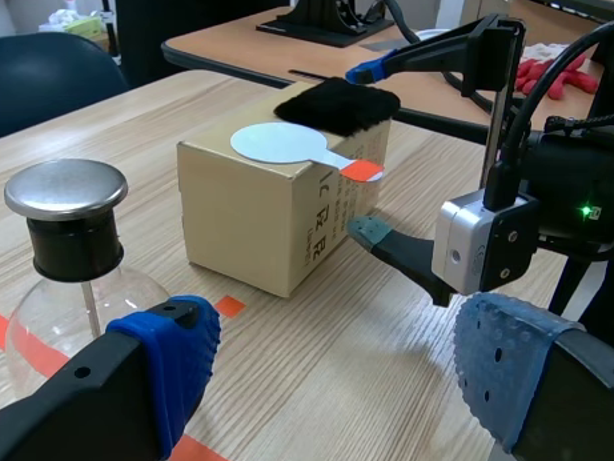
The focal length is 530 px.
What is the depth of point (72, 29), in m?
1.910
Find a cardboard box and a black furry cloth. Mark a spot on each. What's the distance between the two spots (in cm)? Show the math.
Cardboard box: at (260, 223), depth ≈ 37.2 cm
Black furry cloth: at (340, 107), depth ≈ 41.4 cm
Difference across the image ≈ 11.5 cm
Depth difference = 41.4 - 37.2 = 4.2 cm
Straight-line distance = √(difference across the image² + depth difference²) = √(11.5² + 4.2²) = 12.2 cm
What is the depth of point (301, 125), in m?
0.400
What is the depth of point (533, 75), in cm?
81.2
